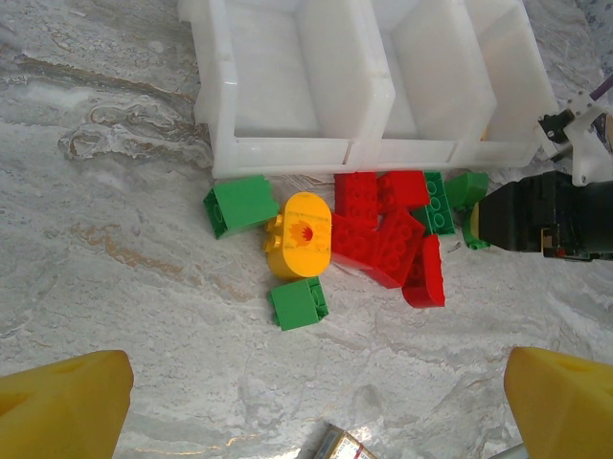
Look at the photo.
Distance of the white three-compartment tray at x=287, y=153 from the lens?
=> About 27.2 cm.
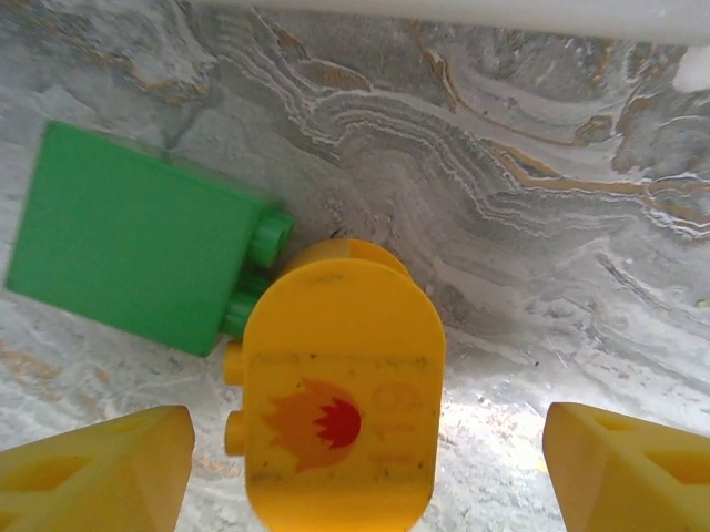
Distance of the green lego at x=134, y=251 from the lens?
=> About 7.6 cm.
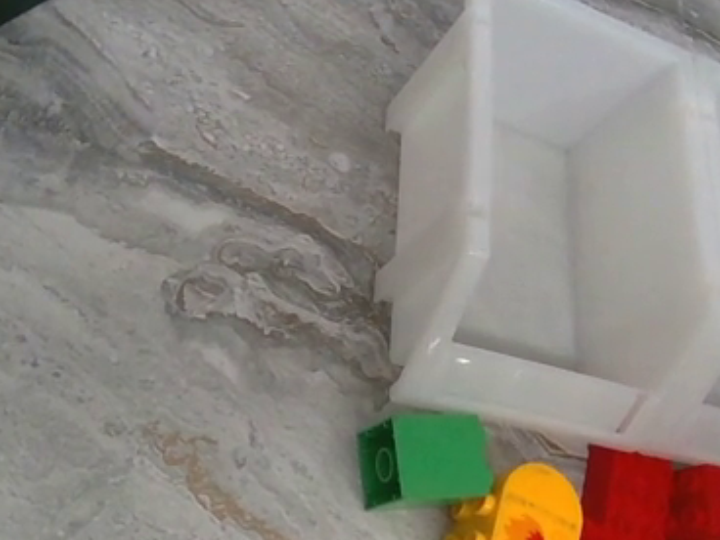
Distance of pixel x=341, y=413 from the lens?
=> About 30.7 cm.
